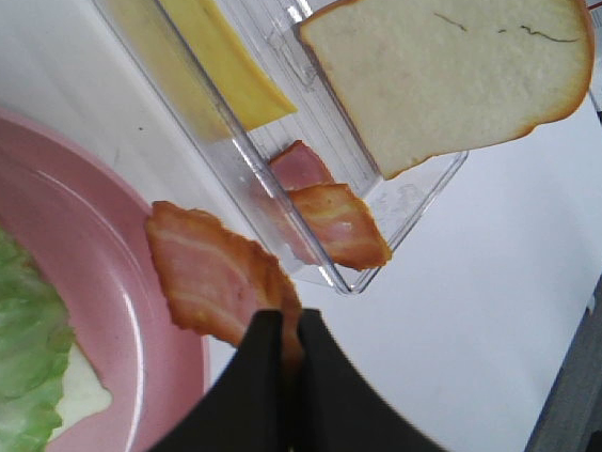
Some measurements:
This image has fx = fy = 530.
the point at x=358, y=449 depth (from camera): 7 cm
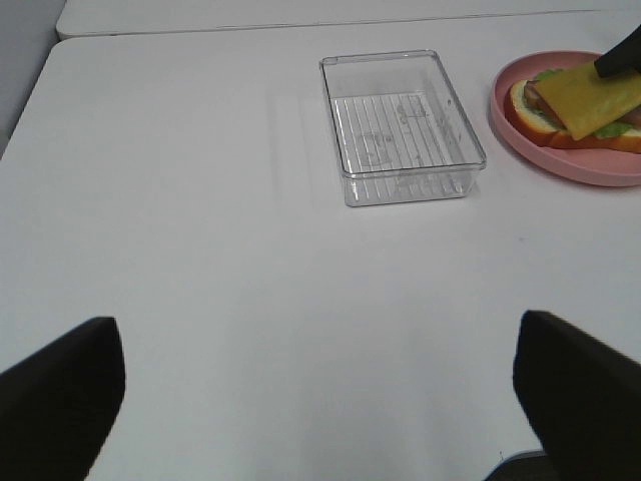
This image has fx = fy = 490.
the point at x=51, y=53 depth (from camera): 65 cm
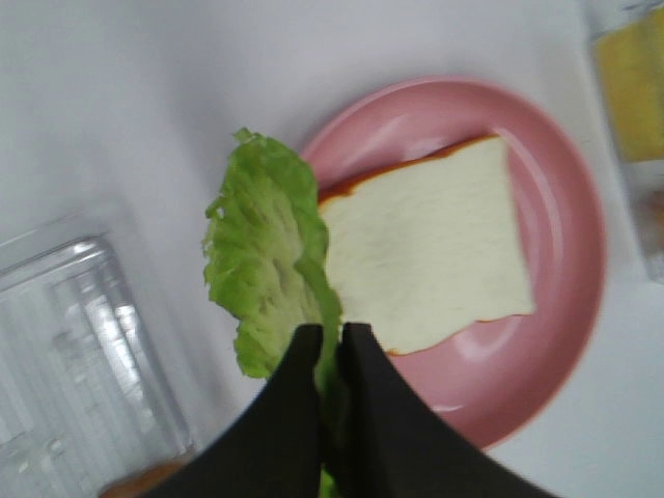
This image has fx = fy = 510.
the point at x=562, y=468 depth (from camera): 34 cm
